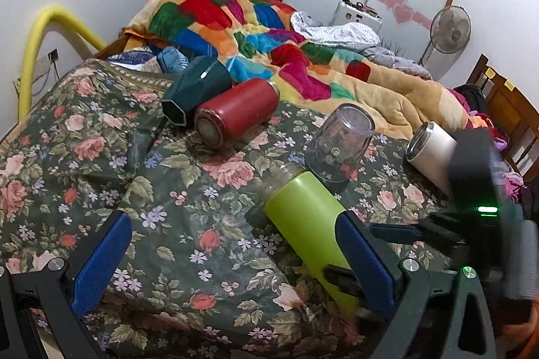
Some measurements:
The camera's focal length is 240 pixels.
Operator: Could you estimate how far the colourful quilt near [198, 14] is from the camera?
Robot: About 0.639 m.
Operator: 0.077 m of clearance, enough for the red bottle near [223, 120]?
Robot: Yep.
